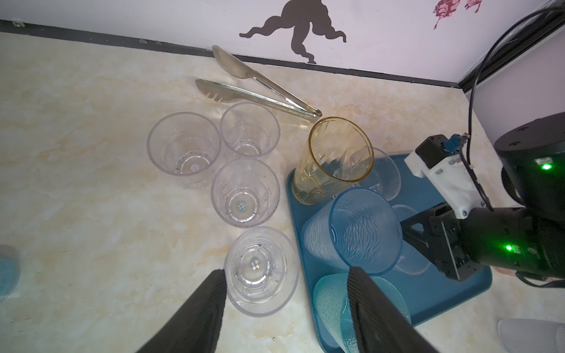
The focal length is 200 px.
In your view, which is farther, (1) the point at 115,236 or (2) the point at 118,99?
(2) the point at 118,99

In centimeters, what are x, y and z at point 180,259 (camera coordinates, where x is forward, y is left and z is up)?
(27.1, 14.5, -11.8)

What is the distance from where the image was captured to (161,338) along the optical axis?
57 mm

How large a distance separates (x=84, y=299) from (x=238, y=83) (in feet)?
1.24

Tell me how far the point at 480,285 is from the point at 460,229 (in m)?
0.27

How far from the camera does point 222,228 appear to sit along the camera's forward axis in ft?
0.98

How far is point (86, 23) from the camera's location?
1.190ft

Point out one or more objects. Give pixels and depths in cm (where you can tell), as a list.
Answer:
- amber glass (333, 159)
- table (91, 214): 26.4 cm
- blue glass (358, 228)

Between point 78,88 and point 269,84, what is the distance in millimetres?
313

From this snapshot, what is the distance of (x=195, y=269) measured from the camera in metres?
0.27

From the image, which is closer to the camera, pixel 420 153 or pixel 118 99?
pixel 420 153

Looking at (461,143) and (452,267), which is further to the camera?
(461,143)

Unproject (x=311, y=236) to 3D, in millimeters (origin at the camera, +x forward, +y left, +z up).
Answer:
(257, -34, -83)

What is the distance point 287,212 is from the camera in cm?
33.8

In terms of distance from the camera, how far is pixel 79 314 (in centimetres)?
22.8

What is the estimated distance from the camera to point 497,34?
0.54m

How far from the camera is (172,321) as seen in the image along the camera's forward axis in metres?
0.06

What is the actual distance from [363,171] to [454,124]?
1.643 feet
